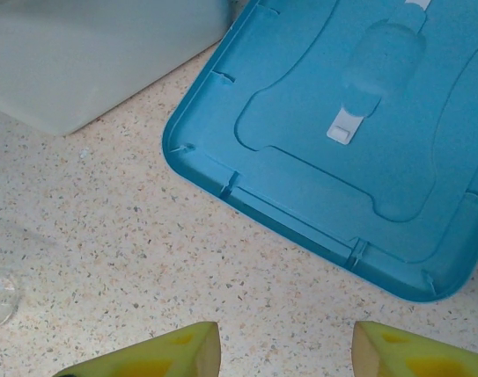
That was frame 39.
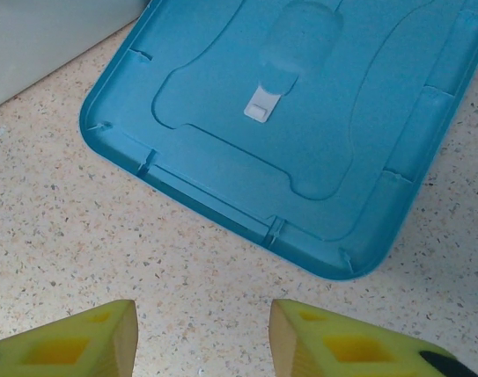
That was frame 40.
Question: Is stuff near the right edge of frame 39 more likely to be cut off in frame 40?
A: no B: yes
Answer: A

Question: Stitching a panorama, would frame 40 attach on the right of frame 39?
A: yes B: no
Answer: A

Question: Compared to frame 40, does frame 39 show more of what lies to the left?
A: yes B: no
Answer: A

